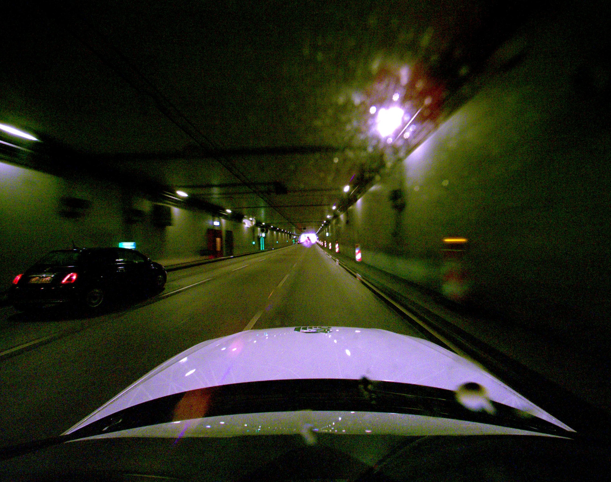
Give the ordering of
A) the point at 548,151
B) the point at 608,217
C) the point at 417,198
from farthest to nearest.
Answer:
1. the point at 417,198
2. the point at 548,151
3. the point at 608,217

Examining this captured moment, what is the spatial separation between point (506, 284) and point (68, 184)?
13713 millimetres

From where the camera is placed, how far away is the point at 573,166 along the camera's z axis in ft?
9.14

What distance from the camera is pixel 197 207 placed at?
61.6ft

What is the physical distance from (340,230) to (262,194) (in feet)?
38.1

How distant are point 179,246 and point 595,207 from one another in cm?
1831

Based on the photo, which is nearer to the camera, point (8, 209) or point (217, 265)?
point (8, 209)

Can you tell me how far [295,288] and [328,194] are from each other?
1145cm

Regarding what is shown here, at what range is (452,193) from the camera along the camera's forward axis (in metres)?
5.22

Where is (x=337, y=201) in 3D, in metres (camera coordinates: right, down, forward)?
(2.53, -3.43, 20.84)

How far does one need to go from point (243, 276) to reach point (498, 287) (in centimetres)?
883

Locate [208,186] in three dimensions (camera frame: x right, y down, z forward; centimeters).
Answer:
(-643, -333, 1458)

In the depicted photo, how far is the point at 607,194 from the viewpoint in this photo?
2483mm

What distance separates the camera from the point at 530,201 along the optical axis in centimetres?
336

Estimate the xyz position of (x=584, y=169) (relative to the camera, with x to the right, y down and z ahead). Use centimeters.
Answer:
(323, -81, 269)

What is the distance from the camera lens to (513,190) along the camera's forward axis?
11.9ft

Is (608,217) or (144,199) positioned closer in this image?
(608,217)

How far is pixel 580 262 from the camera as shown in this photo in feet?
9.02

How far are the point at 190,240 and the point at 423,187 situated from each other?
16.6m

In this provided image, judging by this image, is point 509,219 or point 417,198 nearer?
point 509,219

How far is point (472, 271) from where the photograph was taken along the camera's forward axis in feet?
15.0

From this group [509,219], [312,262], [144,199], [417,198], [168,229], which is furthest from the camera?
[312,262]

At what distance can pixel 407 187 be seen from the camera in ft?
25.0
